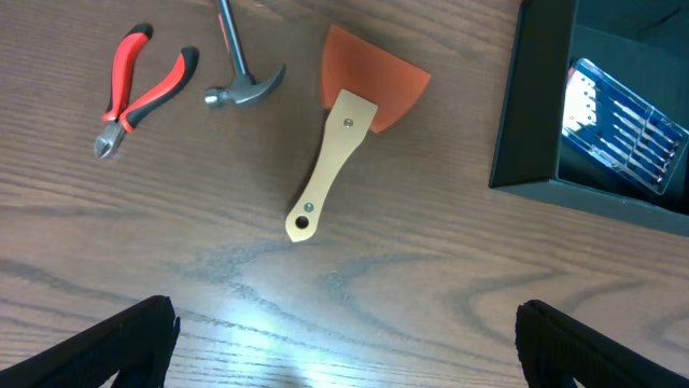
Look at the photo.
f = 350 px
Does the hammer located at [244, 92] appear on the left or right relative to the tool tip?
Left.
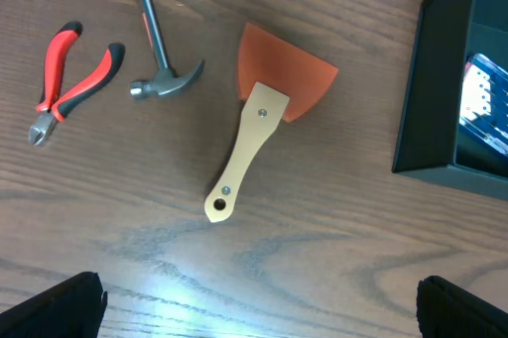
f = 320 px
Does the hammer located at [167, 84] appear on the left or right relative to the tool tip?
Left.
